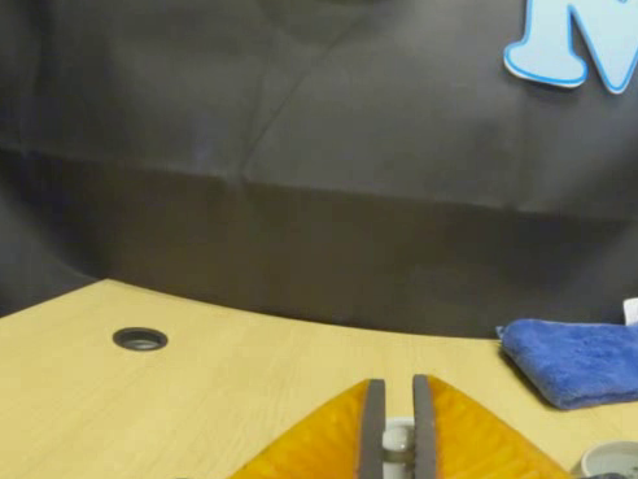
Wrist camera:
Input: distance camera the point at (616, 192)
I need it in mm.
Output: 443 millimeters
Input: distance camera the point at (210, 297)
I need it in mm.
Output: 532 millimeters
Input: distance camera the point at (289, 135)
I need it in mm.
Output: 474 millimeters
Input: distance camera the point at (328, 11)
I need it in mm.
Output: 451 millimeters
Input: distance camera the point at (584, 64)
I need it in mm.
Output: 422 millimeters
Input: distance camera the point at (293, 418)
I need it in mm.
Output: 293 millimeters
